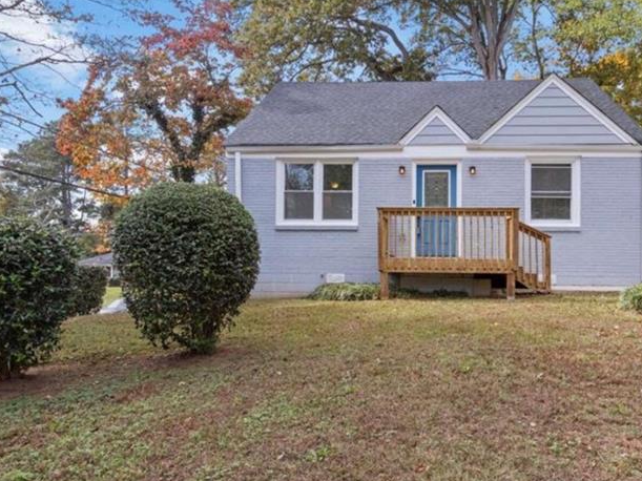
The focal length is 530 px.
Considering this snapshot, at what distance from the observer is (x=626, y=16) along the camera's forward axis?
12.1 m

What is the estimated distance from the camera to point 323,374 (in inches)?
181

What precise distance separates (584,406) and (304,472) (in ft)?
6.85

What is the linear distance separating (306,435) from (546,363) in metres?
2.28

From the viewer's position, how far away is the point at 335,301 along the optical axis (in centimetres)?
911

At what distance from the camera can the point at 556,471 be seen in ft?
9.32

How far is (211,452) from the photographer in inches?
135

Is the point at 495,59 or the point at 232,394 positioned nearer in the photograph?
the point at 232,394

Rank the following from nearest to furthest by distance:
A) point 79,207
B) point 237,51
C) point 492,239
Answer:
point 492,239
point 237,51
point 79,207

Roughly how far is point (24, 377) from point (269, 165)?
7.01 metres

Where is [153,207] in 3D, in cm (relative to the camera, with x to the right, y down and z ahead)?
(-148, -28, 515)

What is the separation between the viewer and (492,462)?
2.99 m

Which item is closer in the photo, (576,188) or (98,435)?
(98,435)

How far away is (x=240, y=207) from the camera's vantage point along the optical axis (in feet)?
18.0

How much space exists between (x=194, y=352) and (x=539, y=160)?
8033 millimetres

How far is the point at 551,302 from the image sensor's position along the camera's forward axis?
788cm

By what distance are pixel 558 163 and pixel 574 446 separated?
853 cm

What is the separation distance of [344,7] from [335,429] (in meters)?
19.8

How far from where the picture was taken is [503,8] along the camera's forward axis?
21477mm

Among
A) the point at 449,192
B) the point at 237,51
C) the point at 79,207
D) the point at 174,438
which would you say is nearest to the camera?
the point at 174,438

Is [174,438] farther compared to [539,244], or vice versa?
[539,244]

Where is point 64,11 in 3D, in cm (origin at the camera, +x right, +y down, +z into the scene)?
(-284, -257, 677)

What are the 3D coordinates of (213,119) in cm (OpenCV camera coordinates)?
(-335, -387, 1836)
